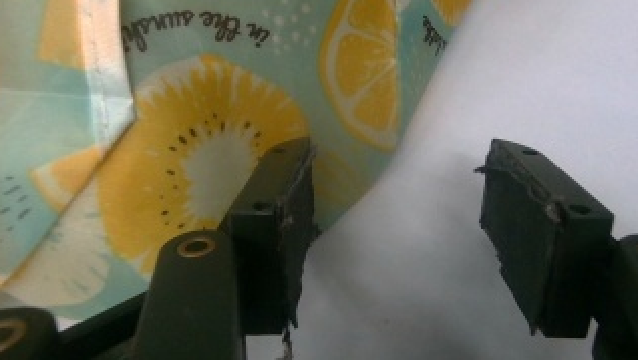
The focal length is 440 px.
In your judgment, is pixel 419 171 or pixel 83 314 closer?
pixel 83 314

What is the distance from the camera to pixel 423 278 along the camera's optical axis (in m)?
0.108

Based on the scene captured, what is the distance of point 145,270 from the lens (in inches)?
3.58

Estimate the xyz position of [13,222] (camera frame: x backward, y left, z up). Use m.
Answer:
(-0.083, 0.054, -0.007)

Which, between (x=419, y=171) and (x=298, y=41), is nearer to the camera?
(x=298, y=41)

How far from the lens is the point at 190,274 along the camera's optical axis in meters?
0.063

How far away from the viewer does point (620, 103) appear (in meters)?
0.127

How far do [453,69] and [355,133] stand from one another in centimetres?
5.5

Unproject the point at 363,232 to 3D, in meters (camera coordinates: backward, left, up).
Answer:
(-0.115, -0.012, -0.014)

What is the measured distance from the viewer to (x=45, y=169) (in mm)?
82

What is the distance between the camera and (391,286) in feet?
0.354

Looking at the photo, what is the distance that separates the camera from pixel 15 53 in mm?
79

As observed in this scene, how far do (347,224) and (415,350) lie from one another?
0.035 metres

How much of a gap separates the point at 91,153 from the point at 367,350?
0.233ft

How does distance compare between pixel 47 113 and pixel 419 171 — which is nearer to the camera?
pixel 47 113

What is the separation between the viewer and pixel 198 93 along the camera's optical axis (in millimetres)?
87

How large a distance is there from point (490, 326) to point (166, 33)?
9.4cm

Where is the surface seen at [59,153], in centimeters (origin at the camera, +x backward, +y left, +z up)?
(-8.2, 4.7, 0.5)

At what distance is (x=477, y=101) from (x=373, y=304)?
7.0cm

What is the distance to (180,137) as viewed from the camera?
8.6 centimetres
